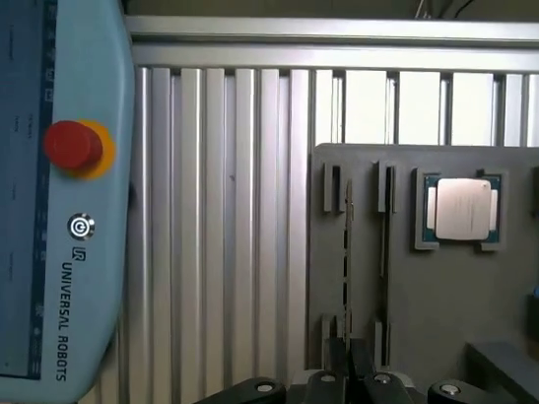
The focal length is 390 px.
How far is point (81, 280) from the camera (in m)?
0.250
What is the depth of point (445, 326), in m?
0.285
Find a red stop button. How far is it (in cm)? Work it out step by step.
Position in the image: (73, 147)
Endpoints: (73, 121), (73, 169)
Apparent span = 169 - 121 = 48 px
Real span ≈ 2.8 cm
Distance = focal length · real span / apparent span = 390 · 2.8 / 48 = 22.8 cm
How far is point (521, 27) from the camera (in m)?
0.282
